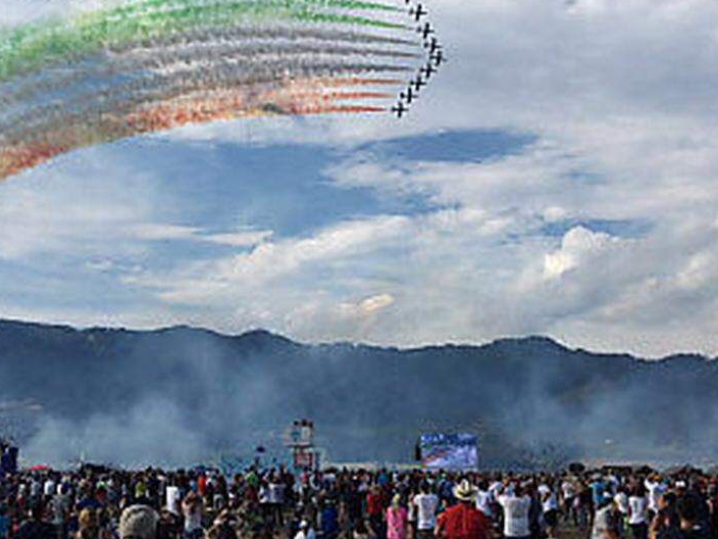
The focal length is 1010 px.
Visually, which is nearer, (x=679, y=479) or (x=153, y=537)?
(x=153, y=537)

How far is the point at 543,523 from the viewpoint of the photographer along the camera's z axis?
86.2 ft

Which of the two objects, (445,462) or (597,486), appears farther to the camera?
(445,462)

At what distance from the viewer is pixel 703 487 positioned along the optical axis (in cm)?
2570

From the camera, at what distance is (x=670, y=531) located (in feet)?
33.9

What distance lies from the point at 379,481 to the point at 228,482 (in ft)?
40.1

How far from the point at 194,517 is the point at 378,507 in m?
4.06

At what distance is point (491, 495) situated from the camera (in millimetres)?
22844

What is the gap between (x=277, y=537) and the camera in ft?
90.8

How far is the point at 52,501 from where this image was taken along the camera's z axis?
2391 cm

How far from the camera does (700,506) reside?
1029cm

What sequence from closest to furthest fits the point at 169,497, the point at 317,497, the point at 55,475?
1. the point at 169,497
2. the point at 317,497
3. the point at 55,475

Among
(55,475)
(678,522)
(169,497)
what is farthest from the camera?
(55,475)

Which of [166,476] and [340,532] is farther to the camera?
[166,476]

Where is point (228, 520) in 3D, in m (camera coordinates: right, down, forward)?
(-2.14, 4.12, 16.67)

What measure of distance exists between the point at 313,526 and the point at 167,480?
7432 millimetres

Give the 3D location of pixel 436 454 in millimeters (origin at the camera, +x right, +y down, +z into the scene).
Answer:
(3130, 7537, 41310)

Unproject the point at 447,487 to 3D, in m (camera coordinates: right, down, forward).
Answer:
(2.55, 6.32, 29.44)

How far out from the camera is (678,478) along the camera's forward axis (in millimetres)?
31441

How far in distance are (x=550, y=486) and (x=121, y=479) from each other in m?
13.3

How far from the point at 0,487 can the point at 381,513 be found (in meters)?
18.0

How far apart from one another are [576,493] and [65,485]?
15.0 meters

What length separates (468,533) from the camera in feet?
42.1
